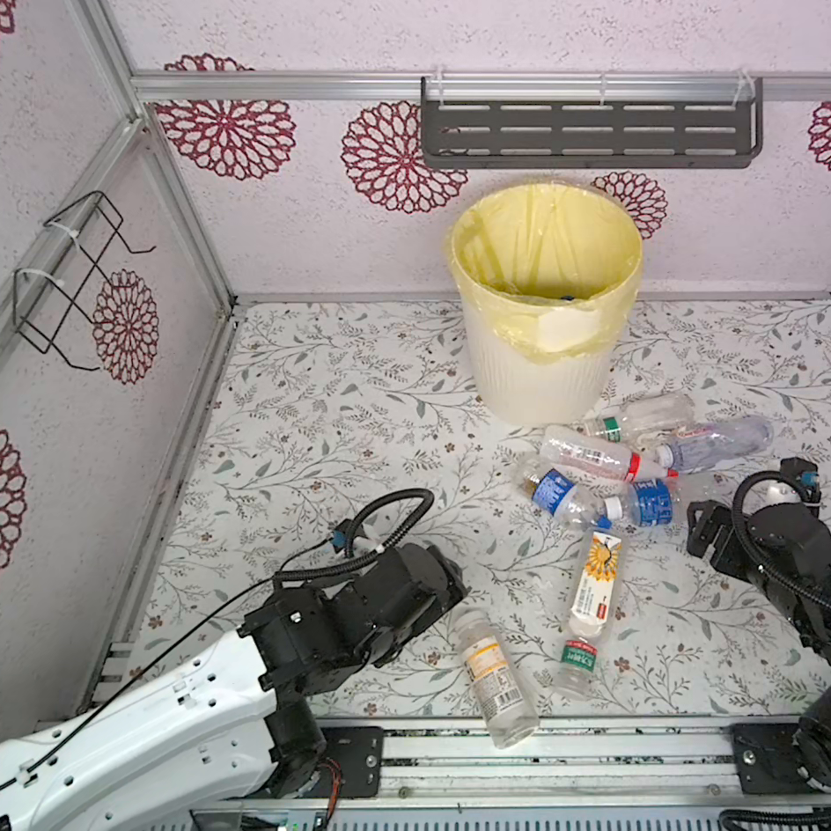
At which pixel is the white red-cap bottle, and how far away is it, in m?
(595, 451), 0.958 m
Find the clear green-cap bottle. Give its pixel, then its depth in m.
(678, 409), 1.065 m
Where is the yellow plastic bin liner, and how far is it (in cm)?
(548, 269), 107.9 cm
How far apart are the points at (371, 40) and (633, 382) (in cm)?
66.1
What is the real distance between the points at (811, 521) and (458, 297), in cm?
52.8
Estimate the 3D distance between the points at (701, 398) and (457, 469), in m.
0.423
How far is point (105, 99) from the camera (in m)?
0.920
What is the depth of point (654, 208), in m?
1.146
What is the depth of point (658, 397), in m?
1.100
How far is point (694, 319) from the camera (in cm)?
120.5
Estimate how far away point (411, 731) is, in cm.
78.5
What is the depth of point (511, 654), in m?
0.844
